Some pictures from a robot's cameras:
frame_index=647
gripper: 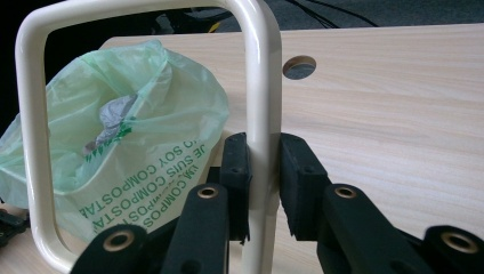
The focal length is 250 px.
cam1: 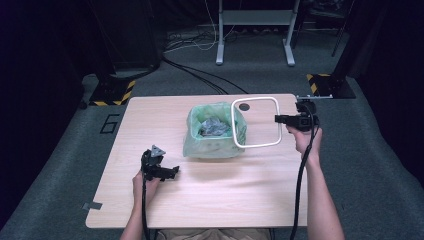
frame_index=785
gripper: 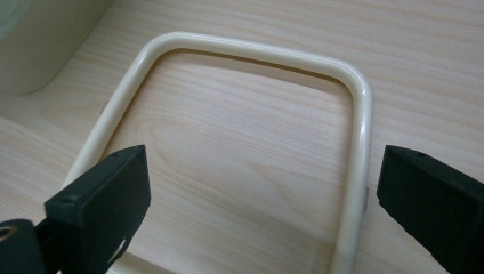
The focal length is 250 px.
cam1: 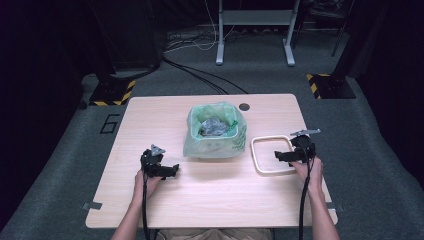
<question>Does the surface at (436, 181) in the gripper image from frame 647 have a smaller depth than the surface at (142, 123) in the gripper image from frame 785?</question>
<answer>no</answer>
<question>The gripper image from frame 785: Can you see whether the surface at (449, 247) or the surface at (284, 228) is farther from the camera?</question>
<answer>the surface at (284, 228)</answer>
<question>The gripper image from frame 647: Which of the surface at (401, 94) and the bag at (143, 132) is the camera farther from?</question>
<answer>the surface at (401, 94)</answer>
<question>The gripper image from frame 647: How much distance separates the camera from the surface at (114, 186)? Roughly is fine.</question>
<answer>approx. 8 in</answer>
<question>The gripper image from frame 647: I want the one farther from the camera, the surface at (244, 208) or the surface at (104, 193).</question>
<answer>the surface at (104, 193)</answer>
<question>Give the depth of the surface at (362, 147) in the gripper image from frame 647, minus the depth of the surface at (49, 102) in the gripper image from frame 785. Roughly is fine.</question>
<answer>4 in</answer>
